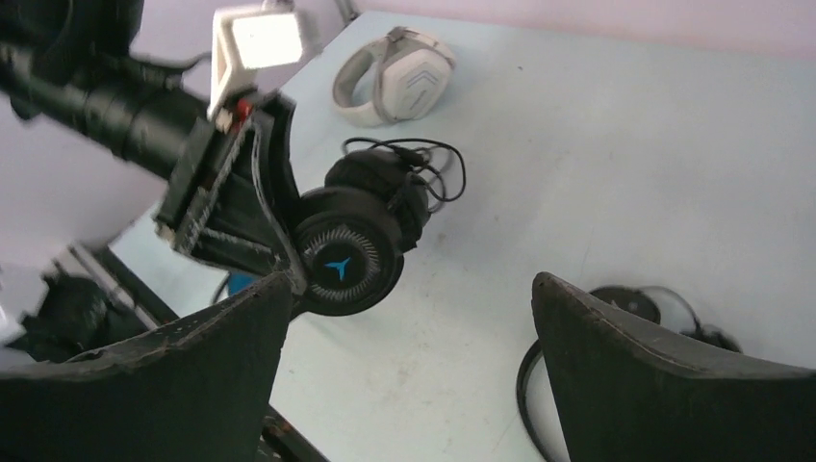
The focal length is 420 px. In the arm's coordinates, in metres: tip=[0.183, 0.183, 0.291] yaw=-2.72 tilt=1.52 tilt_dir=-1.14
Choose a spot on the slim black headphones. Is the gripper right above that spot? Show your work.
Slim black headphones: pixel (358, 220)
Going straight down, the gripper lands at: (495, 434)
Offset right in the image: about -0.056 m
Offset up in the image: about 0.097 m
Image right, in the arm's axes = (cos(yaw), sin(yaw)) = (cos(-2.72), sin(-2.72)) = (-0.912, -0.409)
Image up, in the arm's axes = (-sin(yaw), cos(yaw)) = (0.409, -0.912)
Move = offset right * image right + offset up * image up = -0.056 * (-0.912, -0.409) + 0.097 * (0.409, -0.912) = (0.091, -0.066) m
Goal = tip + move = (0.183, 0.183) + (0.091, -0.066) = (0.274, 0.117) m
Length of the move = sqrt(0.091^2 + (-0.066)^2) = 0.112 m
Lined up (within 0.02 m)? 0.112 >= 0.02, so no
